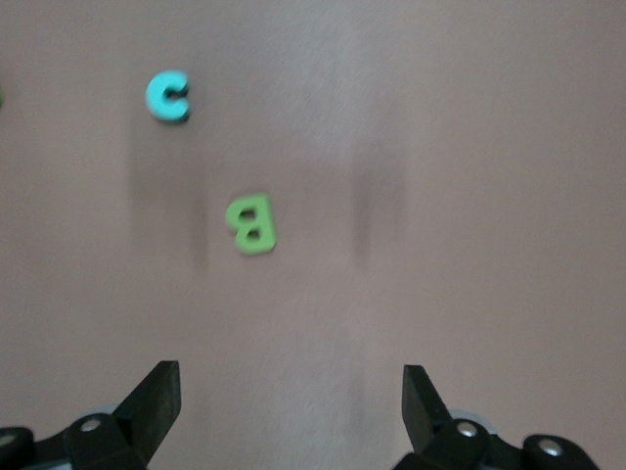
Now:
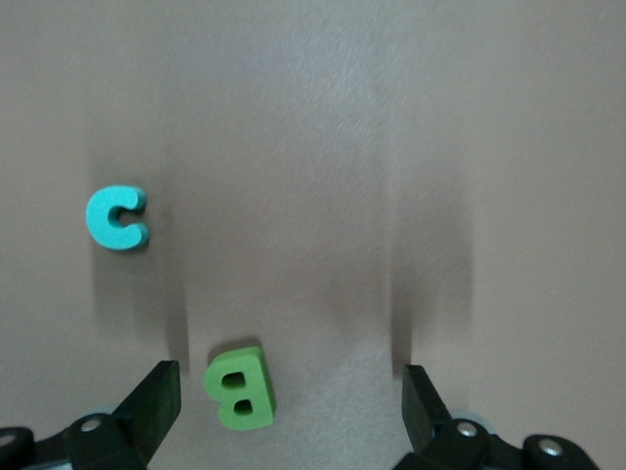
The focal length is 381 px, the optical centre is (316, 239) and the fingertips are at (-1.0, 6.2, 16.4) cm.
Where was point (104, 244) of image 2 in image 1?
[156, 115]
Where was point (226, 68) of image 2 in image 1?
out of view
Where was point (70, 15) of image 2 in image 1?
out of view
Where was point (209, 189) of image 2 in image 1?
[236, 78]
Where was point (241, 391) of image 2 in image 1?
[252, 223]
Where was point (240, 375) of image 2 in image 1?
[252, 213]
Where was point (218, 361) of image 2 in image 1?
[237, 200]
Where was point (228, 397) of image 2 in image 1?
[243, 227]
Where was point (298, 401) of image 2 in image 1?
[292, 236]
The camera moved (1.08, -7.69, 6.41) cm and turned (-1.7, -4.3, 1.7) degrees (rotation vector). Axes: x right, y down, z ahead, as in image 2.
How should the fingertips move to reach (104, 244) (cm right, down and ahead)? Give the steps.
Match in image 1: (156, 115)
Lens distortion: small
With the camera's turn undone = (156, 115) rotated by (1.7, 4.3, -1.7) degrees = (184, 110)
Shift in y = 110 - 244 = -134 px
Pixels from centre = 110 - 239 = -129 px
Depth = (focal length * move down - pixels from centre * move ahead) / shift = (381 * (-7.69) - (-129) * 6.41) / (-134) = (-2929.89 - (-826.89)) / (-134) = -2103 / (-134) = 15.7 cm
Right of the camera = (x - centre x) * depth / focal length = (104 - 316) * 15.7 / 381 = -8.7 cm
Down from the camera = (y - centre y) * depth / focal length = (244 - 239) * 15.7 / 381 = 0.2 cm
Offset = (right, down, depth) - fingertips = (-8.7, 0.2, 15.7) - (-1.0, 6.2, 16.4) = (-7.7, -6.0, -0.7) cm
Between the fingers? no
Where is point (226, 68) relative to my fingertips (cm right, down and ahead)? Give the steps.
Match in image 1: out of view, so can't triangulate
Depth ~ 14.8 cm
Right of the camera = (x - centre x) * depth / focal length = (226 - 316) * 14.8 / 381 = -3.5 cm
Down from the camera = (y - centre y) * depth / focal length = (68 - 239) * 14.8 / 381 = -6.6 cm
Offset = (right, down, depth) - fingertips = (-3.5, -6.6, 14.8) - (-1.0, 6.2, 16.4) = (-2.5, -12.8, -1.6) cm
Between the fingers? no
